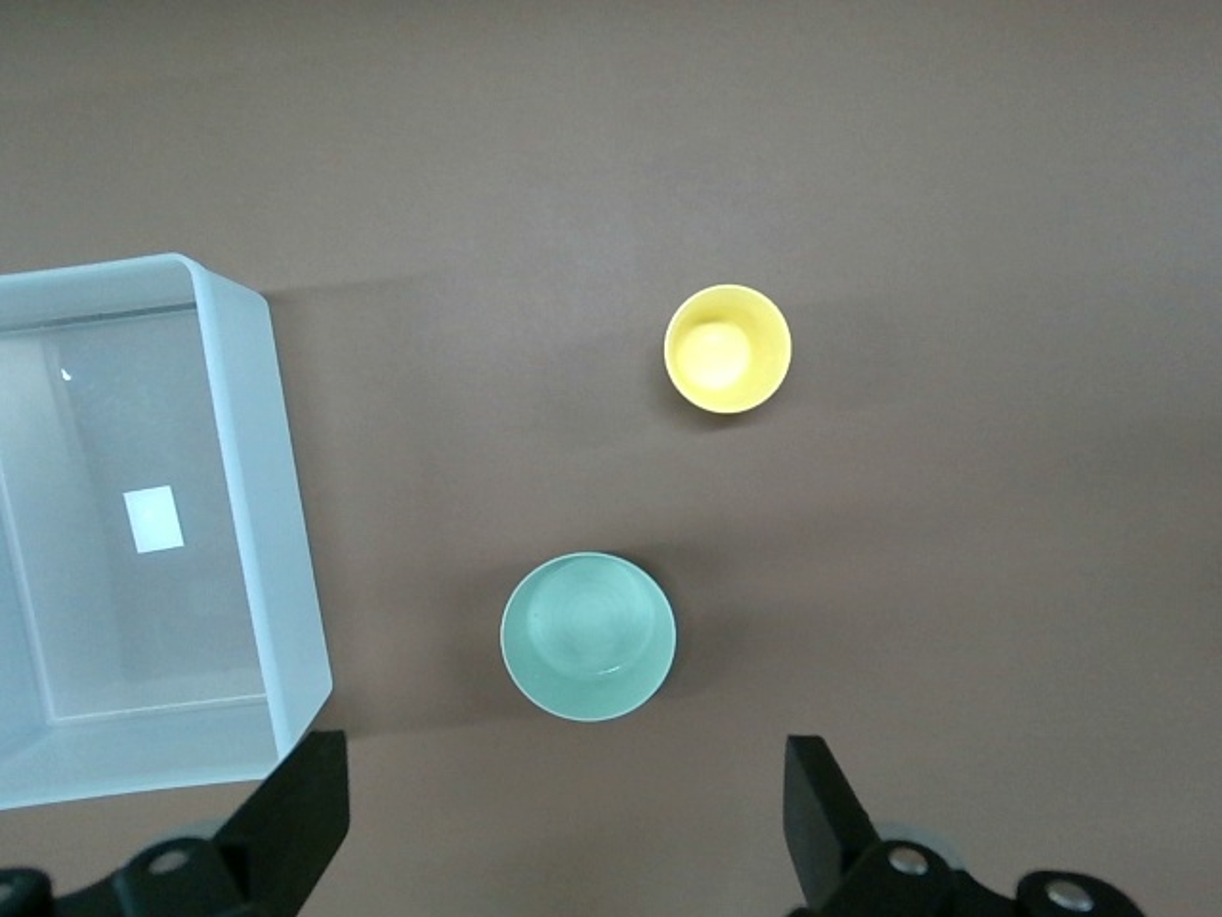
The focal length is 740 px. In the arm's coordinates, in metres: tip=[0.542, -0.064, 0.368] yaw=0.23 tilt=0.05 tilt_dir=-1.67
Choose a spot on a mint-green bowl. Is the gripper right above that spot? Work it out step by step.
Mint-green bowl: pixel (587, 625)
Spot straight below the gripper: (611, 481)
Gap right in the picture: about -0.021 m
Gap up in the picture: about -0.109 m
Picture right, in the arm's axes = (cos(yaw), sin(yaw)) = (cos(0.23), sin(0.23)) = (0.974, 0.228)
Picture up, in the arm's axes = (-sin(yaw), cos(yaw)) = (-0.228, 0.974)
Move = gap right * picture right + gap up * picture up = -0.021 * (0.974, 0.228) + (-0.109) * (-0.228, 0.974) = (0.004, -0.111) m
Goal = tip + move = (0.542, -0.064) + (0.004, -0.111) = (0.546, -0.175) m
Length of the move = sqrt(0.004^2 + (-0.111)^2) = 0.111 m
Lined up (within 0.02 m)? 0.111 >= 0.02, so no
